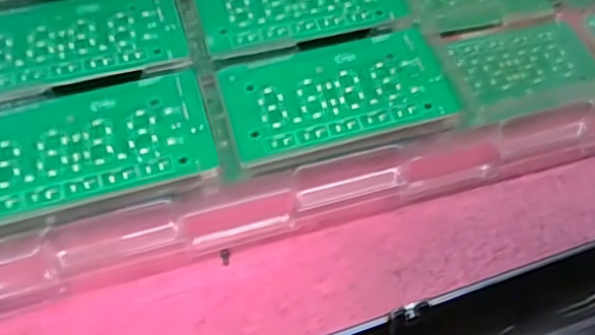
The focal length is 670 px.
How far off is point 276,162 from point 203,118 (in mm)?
40

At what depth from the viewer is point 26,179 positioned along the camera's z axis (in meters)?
0.302

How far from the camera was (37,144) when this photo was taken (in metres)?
0.312

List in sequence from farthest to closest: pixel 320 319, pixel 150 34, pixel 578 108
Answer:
pixel 150 34 > pixel 578 108 > pixel 320 319

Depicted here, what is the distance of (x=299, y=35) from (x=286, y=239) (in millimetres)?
110

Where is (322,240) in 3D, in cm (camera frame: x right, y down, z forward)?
(1.2, 3.3, 30.8)

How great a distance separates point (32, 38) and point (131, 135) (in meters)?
0.082

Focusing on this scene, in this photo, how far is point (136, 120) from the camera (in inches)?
12.50

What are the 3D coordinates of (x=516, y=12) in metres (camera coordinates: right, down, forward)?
(0.129, -0.091, 0.381)

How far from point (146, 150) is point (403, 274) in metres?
0.126

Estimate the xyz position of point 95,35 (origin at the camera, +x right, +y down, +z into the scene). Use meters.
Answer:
(-0.099, -0.066, 0.351)

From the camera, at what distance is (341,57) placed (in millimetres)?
341

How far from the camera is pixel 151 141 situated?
31.1 cm

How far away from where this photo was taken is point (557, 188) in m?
0.323

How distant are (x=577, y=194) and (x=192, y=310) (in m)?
0.191

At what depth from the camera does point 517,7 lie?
385 mm

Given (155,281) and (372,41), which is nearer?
(155,281)

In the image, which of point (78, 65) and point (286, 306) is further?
point (78, 65)

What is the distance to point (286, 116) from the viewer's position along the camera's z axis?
320 mm

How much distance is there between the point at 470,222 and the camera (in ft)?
1.024

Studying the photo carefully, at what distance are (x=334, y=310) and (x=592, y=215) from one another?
13.5 cm

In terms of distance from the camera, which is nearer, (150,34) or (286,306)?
(286,306)

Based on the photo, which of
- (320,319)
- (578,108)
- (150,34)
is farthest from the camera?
(150,34)
